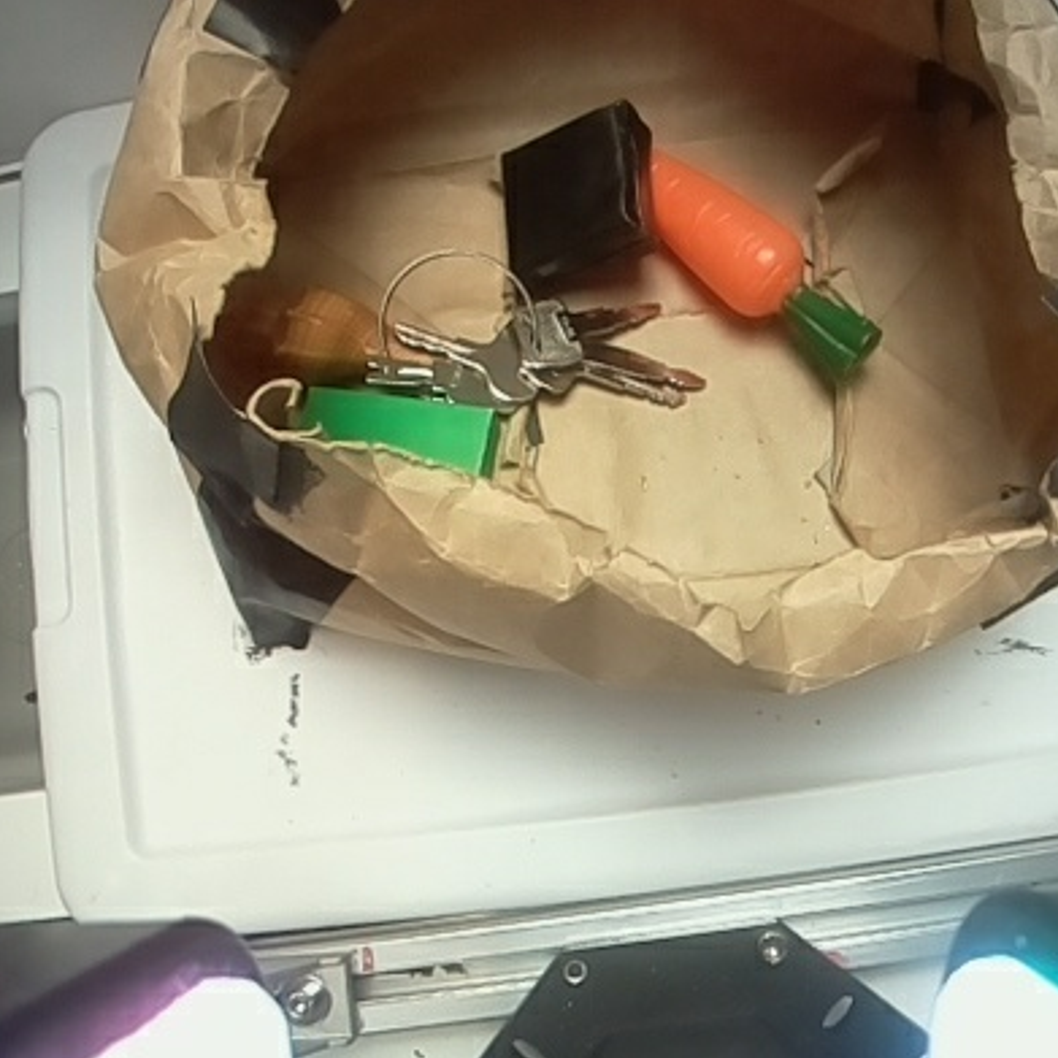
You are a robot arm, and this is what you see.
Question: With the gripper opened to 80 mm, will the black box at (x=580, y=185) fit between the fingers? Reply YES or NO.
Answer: YES

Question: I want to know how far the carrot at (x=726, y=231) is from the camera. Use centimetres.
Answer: 27.9 cm

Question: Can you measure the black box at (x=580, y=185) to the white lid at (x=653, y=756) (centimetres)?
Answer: 18.1 cm

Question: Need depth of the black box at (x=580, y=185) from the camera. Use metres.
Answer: 0.275 m

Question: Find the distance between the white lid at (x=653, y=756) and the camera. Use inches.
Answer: 11.3 in

